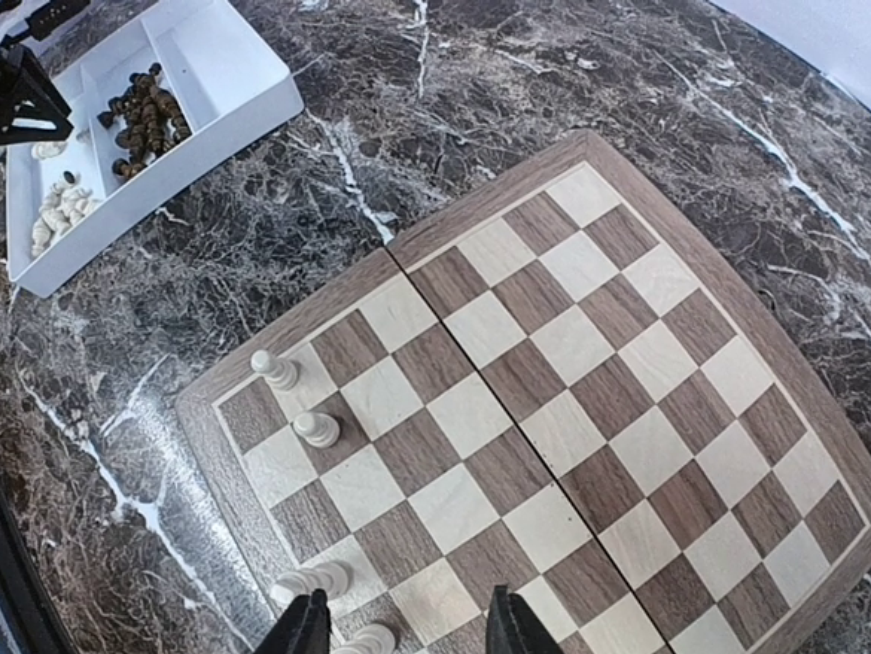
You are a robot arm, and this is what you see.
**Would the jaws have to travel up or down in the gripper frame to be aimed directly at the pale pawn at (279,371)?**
down

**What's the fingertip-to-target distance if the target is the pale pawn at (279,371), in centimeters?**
16 cm

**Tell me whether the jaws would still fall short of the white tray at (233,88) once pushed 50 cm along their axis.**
nope

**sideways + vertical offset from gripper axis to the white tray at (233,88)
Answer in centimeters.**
15 cm to the left, then 13 cm up

